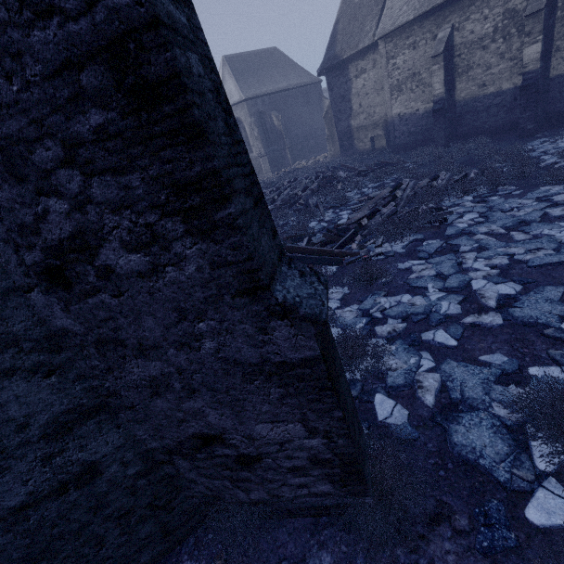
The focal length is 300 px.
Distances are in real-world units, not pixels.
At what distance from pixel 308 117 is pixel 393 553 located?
124ft

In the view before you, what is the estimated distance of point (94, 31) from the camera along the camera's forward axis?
1.24 m

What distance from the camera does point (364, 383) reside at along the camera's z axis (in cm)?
394

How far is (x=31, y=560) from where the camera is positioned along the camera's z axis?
227 centimetres

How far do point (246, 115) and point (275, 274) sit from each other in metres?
33.3

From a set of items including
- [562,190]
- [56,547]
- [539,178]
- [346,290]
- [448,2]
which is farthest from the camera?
[448,2]

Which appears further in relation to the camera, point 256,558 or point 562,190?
point 562,190

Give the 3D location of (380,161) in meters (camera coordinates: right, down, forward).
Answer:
(5.59, -6.77, 16.75)

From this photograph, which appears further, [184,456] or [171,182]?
[184,456]

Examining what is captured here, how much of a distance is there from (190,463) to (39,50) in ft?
9.42

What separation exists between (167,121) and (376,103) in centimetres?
2481

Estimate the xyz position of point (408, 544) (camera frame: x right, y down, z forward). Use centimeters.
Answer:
(105, 218, 241)

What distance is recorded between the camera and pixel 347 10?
22.4 meters

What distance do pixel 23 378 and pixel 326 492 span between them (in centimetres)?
248

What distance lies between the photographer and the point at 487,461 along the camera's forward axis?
2.69 meters

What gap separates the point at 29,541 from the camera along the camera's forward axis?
2236 mm

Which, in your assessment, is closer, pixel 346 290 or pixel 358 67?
pixel 346 290

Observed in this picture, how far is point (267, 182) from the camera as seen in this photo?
83.9ft

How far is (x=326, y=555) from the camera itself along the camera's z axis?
2.52m

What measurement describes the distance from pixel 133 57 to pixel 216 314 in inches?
50.6

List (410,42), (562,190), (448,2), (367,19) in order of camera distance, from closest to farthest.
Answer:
(562,190), (448,2), (410,42), (367,19)

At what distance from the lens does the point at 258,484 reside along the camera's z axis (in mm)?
2623

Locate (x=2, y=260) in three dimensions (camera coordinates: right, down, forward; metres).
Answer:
(-1.66, -0.13, 1.80)
